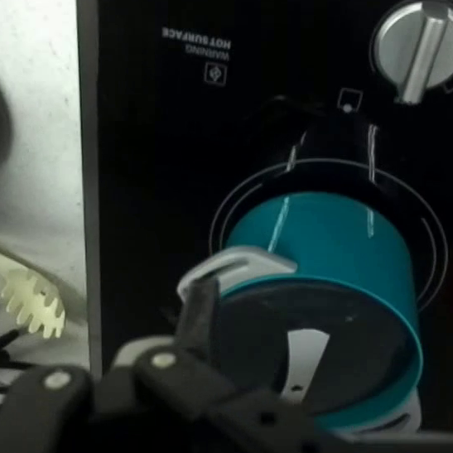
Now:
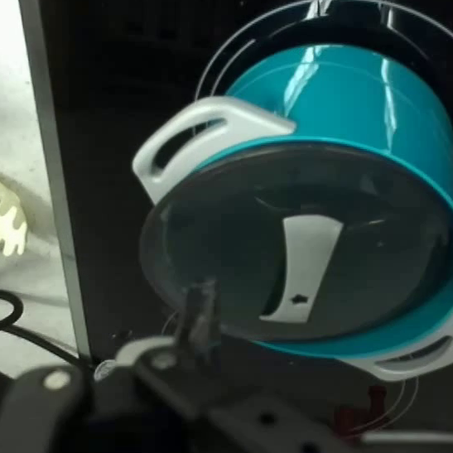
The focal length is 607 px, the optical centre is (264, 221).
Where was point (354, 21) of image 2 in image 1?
[336, 172]
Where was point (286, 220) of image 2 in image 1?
[289, 333]
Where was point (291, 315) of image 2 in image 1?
[290, 398]
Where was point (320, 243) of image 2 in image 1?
[313, 349]
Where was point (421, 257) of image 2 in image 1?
[385, 358]
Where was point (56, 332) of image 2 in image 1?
hidden
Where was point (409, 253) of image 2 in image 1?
[377, 355]
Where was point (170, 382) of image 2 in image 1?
on the gripper
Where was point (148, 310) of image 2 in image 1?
hidden
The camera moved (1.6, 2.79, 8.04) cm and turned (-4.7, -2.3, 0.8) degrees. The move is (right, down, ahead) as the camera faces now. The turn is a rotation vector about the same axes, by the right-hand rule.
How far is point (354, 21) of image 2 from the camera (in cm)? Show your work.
Same point in image 1: (336, 172)
Lens distortion: small
With the camera's turn undone = (336, 172) rotated by (4.7, 2.3, -0.8) degrees = (361, 120)
Shift in y = 120 - 21 = 99 px
Pixels from centre = 120 - 221 = -101 px
Depth = (focal length * move down - pixels from centre * move ahead) / shift = (607 * 2.79 - (-101) * 8.04) / 99 = (1693.53 - (-812.04)) / 99 = 2505.57 / 99 = 25.3 cm
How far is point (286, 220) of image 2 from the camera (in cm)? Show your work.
Same point in image 1: (289, 333)
Lens distortion: small
With the camera's turn undone = (289, 333) rotated by (4.7, 2.3, -0.8) degrees = (314, 282)
Shift in y = 282 - 220 = 62 px
Pixels from centre = 282 - 221 = 61 px
Depth = (focal length * move down - pixels from centre * move ahead) / shift = (607 * 2.79 - 61 * 8.04) / 62 = (1693.53 - 490.44) / 62 = 1203.09 / 62 = 19.4 cm
